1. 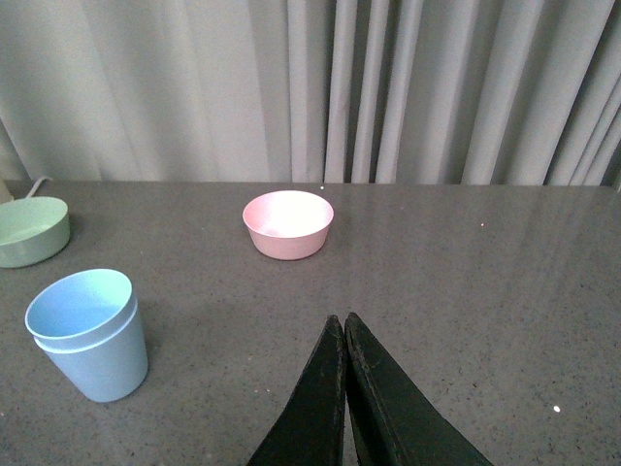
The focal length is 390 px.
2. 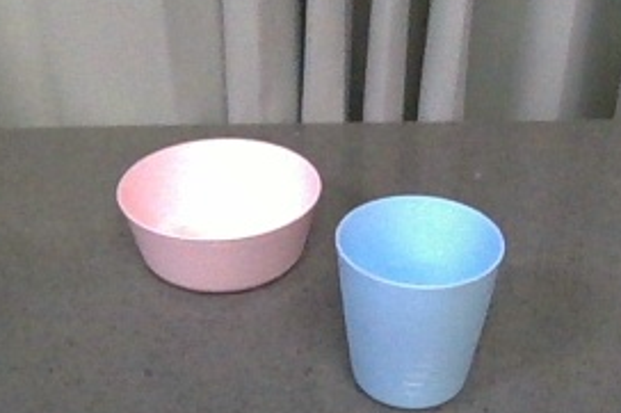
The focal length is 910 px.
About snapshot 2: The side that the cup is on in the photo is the right.
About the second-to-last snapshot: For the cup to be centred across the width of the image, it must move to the right.
